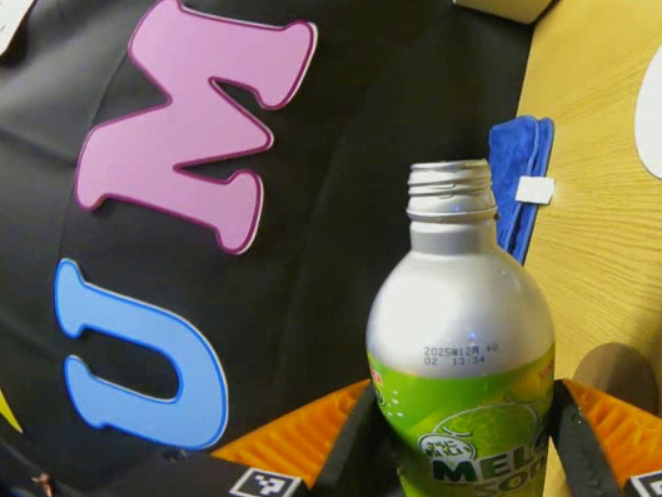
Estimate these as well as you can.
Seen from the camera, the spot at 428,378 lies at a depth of 4 inches.
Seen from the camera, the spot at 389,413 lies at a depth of 5 inches.
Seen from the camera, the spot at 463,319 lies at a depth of 4 inches.
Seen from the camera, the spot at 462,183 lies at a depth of 4 inches.
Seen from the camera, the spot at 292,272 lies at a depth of 19 inches.
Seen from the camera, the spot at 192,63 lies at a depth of 18 inches.
